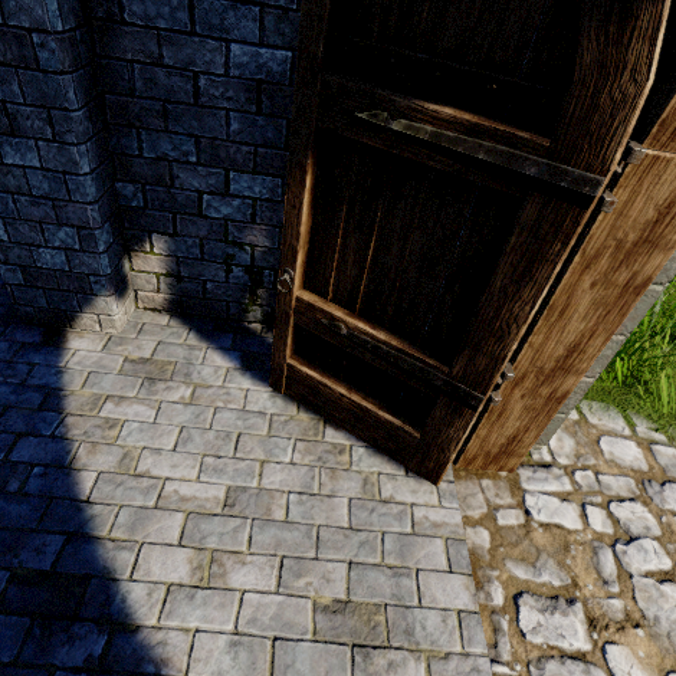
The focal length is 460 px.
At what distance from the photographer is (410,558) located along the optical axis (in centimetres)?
269

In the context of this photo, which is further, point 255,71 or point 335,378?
point 335,378

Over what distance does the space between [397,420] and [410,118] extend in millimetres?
1746

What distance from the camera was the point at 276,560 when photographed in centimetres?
257

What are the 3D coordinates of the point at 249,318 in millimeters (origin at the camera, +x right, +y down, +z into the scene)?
(-747, -174, 3820)

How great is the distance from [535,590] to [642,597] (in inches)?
24.9

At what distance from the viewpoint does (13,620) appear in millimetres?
2180

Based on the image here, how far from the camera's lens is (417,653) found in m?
2.37

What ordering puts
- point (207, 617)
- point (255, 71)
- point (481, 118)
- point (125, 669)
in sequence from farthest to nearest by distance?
point (255, 71) > point (207, 617) > point (125, 669) > point (481, 118)

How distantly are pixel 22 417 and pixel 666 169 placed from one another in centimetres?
367

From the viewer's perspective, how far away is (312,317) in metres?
2.76

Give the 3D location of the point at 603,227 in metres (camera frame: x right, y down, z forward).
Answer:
(1.12, -0.47, 1.95)

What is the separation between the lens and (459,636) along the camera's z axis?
2456 millimetres

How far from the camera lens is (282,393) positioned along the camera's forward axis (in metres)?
3.34

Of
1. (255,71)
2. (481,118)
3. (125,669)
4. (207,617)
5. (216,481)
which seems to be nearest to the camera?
(481,118)

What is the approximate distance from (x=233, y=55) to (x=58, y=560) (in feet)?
9.37

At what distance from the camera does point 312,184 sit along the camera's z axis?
2.29 metres

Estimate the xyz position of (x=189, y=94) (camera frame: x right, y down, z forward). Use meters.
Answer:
(-0.89, -1.46, 2.62)

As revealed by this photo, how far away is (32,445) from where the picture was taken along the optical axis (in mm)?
2798

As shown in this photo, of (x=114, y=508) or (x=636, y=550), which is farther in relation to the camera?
(x=636, y=550)

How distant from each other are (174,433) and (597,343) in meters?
2.54

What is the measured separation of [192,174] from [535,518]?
123 inches

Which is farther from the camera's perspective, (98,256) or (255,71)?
(98,256)
